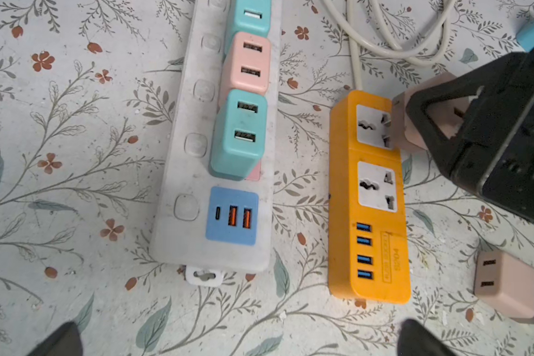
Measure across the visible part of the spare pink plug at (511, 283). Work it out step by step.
Actual span ≈ 4.4 cm
Edges: (498, 311), (522, 262)
Apparent span = √((522 − 498)² + (311 − 262)²) = 55 px
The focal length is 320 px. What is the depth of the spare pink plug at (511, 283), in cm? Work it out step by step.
Depth = focal length × actual span ÷ apparent span = 320 × 4.4 ÷ 55 = 25.6 cm
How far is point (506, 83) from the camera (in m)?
0.145
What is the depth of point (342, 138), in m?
0.268
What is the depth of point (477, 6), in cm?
42.1
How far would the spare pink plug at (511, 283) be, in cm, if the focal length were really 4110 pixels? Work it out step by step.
Depth = focal length × actual span ÷ apparent span = 4110 × 4.4 ÷ 55 = 328.8 cm
